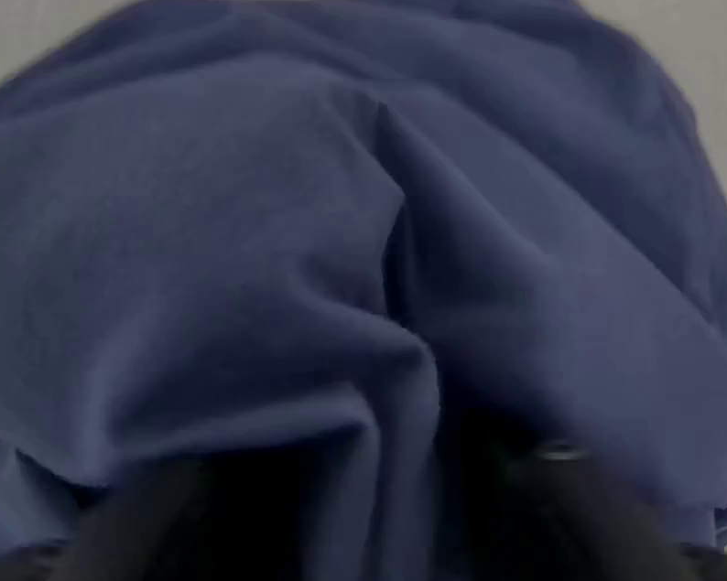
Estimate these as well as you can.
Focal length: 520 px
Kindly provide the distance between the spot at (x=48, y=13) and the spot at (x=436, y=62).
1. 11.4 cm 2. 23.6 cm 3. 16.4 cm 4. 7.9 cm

3. 16.4 cm

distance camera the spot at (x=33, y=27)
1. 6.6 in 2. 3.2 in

1. 6.6 in

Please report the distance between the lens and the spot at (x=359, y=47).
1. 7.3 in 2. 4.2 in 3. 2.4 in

1. 7.3 in

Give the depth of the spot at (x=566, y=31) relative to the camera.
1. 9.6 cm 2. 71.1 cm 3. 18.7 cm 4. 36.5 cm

3. 18.7 cm

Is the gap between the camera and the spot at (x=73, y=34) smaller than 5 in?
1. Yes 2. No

2. No

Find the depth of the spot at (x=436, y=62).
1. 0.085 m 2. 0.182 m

2. 0.182 m

